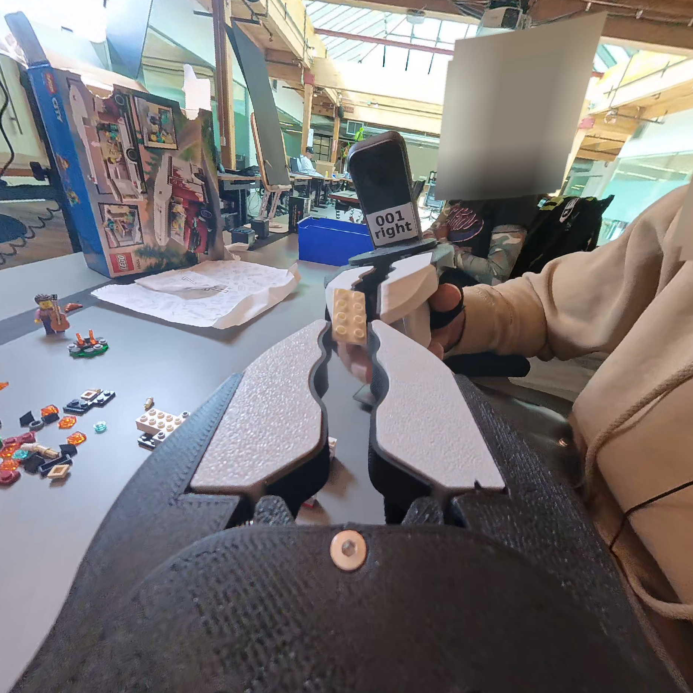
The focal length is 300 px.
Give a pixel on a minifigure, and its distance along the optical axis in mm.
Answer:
[50, 312], 328 mm

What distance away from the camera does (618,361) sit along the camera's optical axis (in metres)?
0.258

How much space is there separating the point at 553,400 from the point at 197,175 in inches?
28.63

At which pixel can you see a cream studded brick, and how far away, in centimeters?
[349,316], 13.9 centimeters

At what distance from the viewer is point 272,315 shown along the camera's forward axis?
1.498 ft

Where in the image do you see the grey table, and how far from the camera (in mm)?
(167, 358), 331 mm

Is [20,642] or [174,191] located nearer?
[20,642]

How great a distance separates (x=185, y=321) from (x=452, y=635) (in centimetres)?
41.4

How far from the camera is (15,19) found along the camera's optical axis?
35.3cm

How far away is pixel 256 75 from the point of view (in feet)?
3.354

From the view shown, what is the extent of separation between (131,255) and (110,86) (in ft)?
0.736

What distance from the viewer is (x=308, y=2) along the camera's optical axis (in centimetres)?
489.1

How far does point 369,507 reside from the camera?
214 mm

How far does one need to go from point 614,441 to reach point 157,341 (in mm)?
456

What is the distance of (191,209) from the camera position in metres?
0.557

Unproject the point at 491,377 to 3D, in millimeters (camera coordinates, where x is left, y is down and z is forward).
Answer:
(-186, 40, 386)

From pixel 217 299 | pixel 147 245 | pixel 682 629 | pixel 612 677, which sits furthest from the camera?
pixel 147 245

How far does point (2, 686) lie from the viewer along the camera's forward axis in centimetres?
12.6

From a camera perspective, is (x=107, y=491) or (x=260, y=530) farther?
(x=107, y=491)

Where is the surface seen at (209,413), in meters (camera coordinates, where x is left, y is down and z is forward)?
(0.037, 0.018, 0.081)

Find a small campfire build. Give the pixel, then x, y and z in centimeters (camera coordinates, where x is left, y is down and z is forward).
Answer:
(87, 345), at (27.1, -0.1, 31.8)
